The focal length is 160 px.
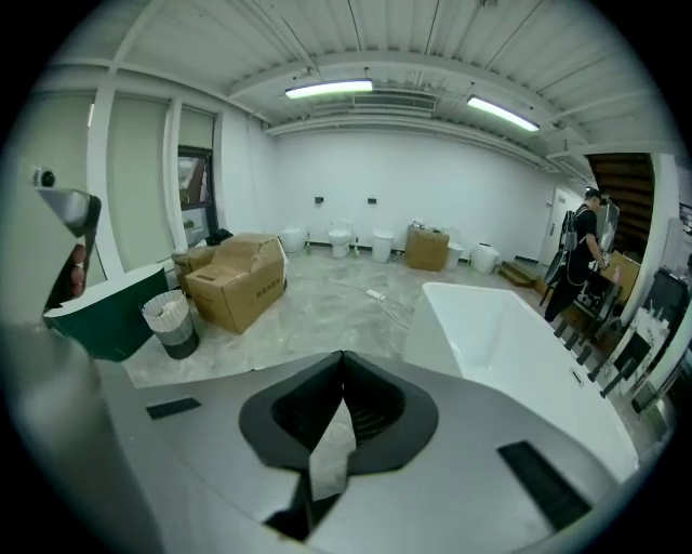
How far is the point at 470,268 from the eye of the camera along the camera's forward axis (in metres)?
2.893

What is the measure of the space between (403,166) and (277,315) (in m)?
3.285

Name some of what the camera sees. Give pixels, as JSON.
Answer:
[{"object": "bathtub", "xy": [509, 334]}]

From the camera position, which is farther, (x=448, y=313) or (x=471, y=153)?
(x=471, y=153)

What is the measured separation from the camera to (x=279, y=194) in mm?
3332

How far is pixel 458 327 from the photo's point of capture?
36.99 inches

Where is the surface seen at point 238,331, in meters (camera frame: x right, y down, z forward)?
(-0.897, 0.481, 1.151)

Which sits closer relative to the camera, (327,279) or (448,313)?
(448,313)

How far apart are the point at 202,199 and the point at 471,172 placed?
4986mm

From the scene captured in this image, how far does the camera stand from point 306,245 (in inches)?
136.95

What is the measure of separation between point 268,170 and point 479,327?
414.5 centimetres

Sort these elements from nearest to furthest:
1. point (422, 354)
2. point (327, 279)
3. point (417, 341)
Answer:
1. point (422, 354)
2. point (417, 341)
3. point (327, 279)

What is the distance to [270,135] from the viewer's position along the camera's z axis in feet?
8.736

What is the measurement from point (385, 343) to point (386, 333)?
0.113m

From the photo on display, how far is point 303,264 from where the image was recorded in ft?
8.658

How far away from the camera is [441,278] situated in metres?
2.409

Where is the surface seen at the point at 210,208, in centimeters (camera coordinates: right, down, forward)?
(-231.0, -108.9, 215.5)

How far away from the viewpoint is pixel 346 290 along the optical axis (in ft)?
6.377
